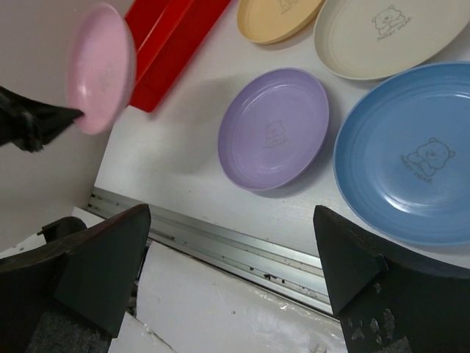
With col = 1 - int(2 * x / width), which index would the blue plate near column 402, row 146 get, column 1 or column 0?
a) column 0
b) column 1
a
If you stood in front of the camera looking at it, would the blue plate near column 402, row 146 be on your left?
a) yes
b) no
a
